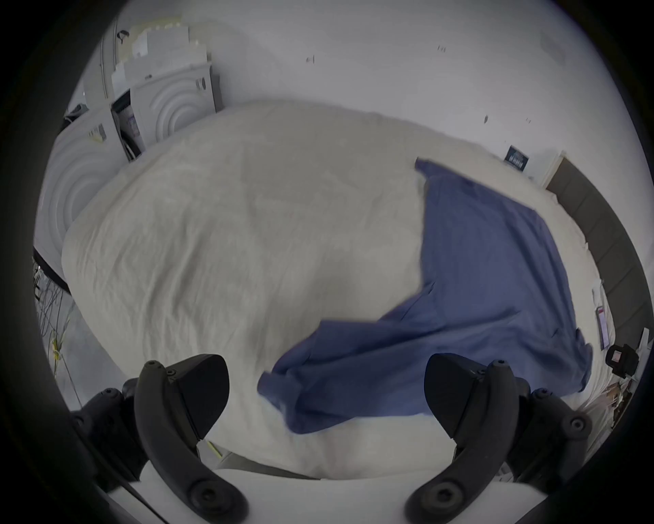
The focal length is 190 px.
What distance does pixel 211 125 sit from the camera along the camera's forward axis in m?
0.572

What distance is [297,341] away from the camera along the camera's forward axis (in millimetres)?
177

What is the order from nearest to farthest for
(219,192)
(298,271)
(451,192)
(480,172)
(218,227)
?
1. (298,271)
2. (218,227)
3. (219,192)
4. (451,192)
5. (480,172)

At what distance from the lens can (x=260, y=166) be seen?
0.346m

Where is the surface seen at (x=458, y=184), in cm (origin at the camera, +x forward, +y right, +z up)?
(35.3, 29.9, 17.8)

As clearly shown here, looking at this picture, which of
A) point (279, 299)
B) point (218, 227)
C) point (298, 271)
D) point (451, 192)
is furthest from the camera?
point (451, 192)

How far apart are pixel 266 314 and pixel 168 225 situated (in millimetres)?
242

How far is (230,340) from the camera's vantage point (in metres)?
0.169

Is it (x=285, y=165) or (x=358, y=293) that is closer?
(x=358, y=293)

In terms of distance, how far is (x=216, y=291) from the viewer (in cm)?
19.8

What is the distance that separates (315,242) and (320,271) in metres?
0.043

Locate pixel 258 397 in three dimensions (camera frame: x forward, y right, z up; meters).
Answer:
(0.143, -0.064, -0.124)

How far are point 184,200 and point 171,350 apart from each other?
26.9cm

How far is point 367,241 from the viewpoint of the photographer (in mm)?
253

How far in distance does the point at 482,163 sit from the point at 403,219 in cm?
67.1

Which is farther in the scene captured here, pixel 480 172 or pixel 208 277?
pixel 480 172

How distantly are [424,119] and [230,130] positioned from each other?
941mm

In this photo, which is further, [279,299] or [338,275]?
[338,275]

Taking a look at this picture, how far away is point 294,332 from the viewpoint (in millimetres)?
182

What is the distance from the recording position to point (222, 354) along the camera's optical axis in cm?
16.0

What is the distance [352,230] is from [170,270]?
0.260m

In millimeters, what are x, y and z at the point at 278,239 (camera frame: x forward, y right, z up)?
(245, -63, 30)

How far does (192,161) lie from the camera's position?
369 mm
